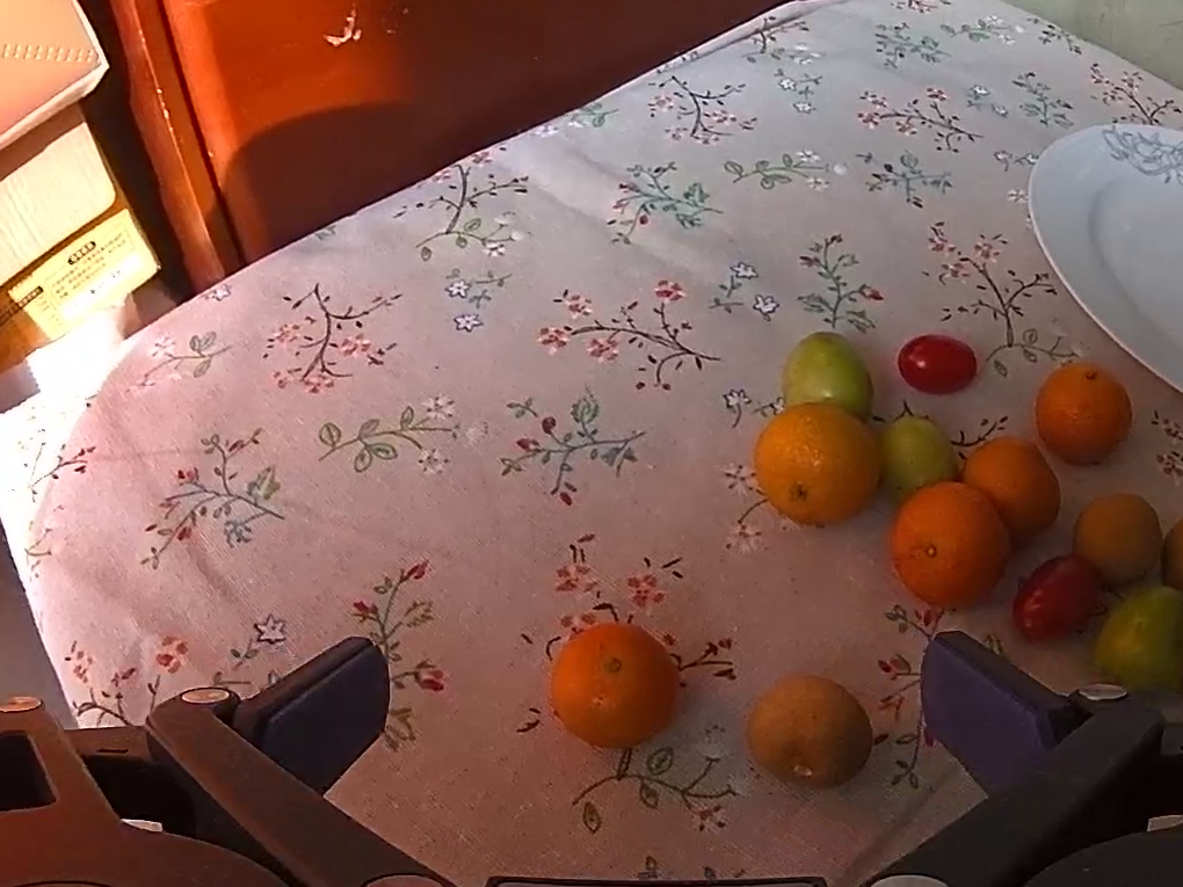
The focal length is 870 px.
Q1. If the brown round fruit seen at (808,731) stays put and the orange seen at (615,684) is nudged so they touch, which way is the orange seen at (615,684) nudged, right or left, as the camera sees it?
A1. Right

Q2. Which should a helper touch first if told to work through the objects from left to right in this photo, the orange seen at (615,684) or the brown round fruit seen at (808,731)?
A2. The orange

